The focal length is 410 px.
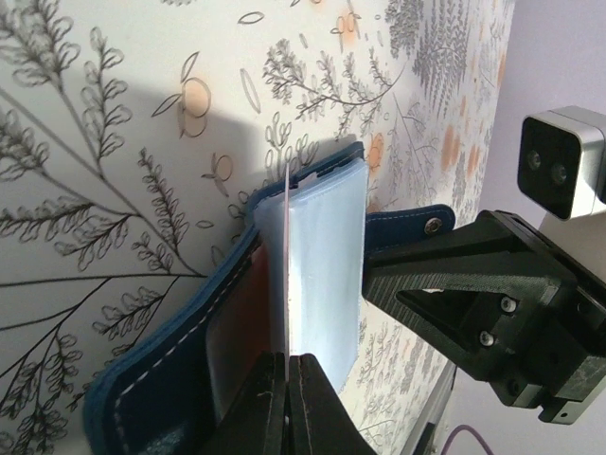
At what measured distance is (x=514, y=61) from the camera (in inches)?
25.53

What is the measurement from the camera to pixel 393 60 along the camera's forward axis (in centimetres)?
20.6

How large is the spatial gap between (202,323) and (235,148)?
0.048 m

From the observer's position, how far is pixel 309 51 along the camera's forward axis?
5.34 inches

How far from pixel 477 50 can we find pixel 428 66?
0.175 meters

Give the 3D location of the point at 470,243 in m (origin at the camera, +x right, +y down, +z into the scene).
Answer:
(0.082, 0.008, 0.206)

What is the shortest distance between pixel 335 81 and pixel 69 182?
11.1 cm

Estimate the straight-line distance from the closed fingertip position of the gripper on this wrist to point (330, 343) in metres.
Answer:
0.069

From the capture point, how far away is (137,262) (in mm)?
89

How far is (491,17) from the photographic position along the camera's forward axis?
0.432 metres

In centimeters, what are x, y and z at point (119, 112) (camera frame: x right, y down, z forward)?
(-3.6, -2.3, 7.9)

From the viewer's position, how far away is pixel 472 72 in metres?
0.393

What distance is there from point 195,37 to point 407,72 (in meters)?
0.165

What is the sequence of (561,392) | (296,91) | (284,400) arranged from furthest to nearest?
(561,392)
(296,91)
(284,400)

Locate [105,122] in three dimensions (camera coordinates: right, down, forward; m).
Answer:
(-0.038, -0.020, 0.077)

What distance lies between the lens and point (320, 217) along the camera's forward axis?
13.9 cm

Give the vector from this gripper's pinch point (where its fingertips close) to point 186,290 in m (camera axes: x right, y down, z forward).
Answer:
(-0.027, -0.018, 0.010)

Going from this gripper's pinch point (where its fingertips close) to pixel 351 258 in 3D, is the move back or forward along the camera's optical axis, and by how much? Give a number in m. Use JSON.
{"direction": "forward", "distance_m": 0.073}

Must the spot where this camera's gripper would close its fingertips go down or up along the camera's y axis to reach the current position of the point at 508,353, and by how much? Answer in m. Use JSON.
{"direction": "down", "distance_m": 0.026}

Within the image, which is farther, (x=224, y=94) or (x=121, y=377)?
(x=224, y=94)

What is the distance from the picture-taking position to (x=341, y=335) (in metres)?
0.171

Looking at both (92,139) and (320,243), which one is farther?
(320,243)

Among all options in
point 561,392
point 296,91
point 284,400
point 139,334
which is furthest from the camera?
point 561,392

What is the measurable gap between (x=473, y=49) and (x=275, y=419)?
39.9 centimetres

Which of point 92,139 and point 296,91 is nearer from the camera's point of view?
point 92,139

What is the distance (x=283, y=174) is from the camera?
13.6 cm

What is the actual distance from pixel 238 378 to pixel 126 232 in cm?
5.7
